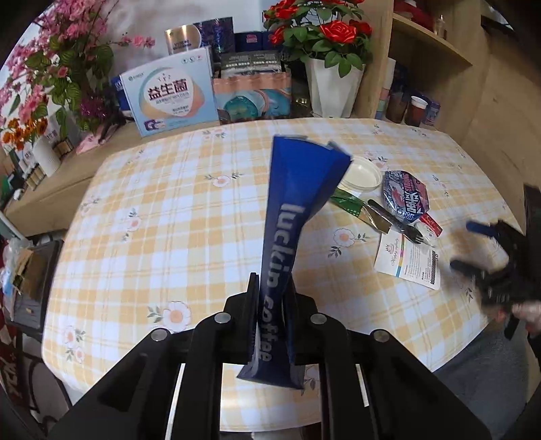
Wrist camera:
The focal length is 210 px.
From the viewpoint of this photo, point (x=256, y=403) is 6 in away.
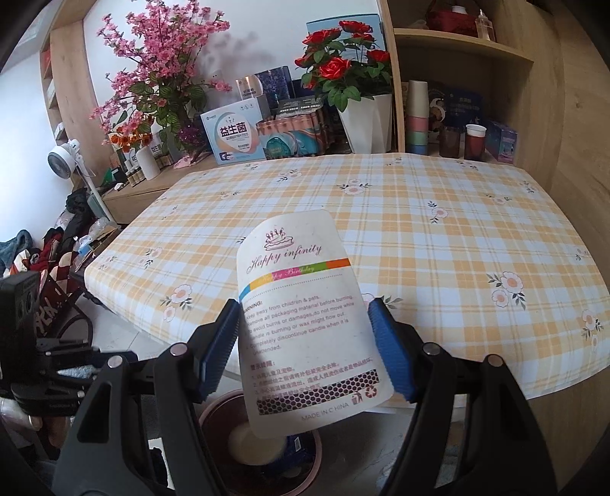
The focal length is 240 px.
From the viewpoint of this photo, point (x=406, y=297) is 10 in away.
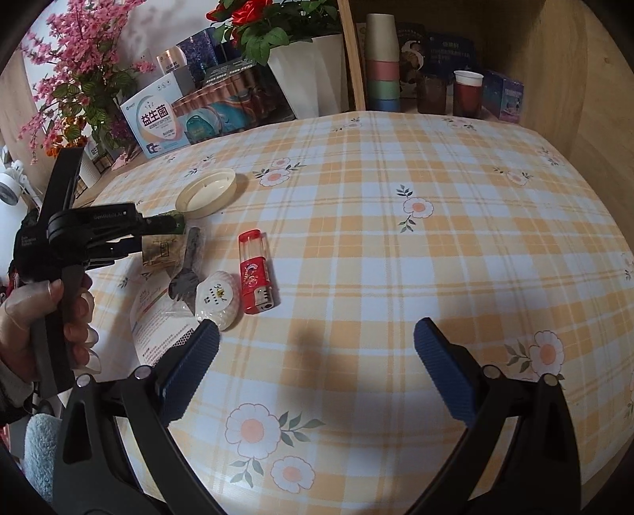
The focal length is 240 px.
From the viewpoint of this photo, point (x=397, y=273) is 7 in away.
